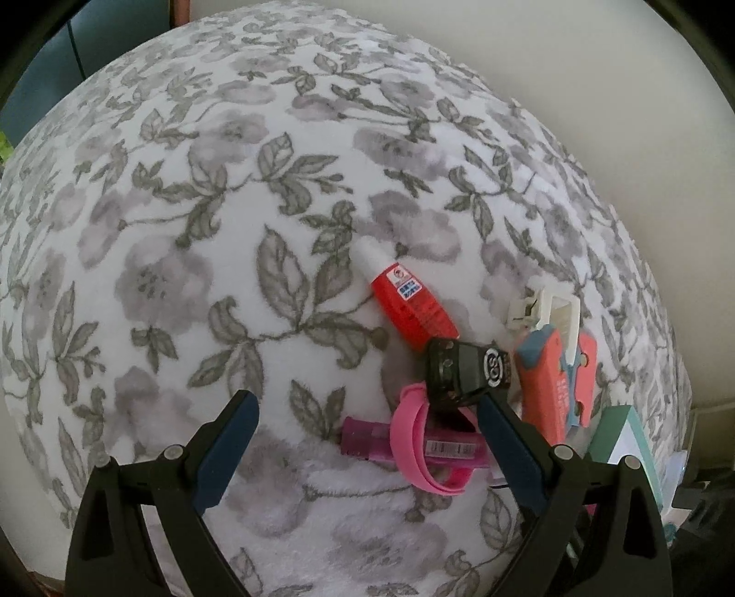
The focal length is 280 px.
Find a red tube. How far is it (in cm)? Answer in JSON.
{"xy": [407, 301], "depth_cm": 14.3}
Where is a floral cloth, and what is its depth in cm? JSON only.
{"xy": [184, 210], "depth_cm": 14.6}
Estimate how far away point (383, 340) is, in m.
0.154
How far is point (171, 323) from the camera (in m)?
0.130
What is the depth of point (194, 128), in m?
0.162
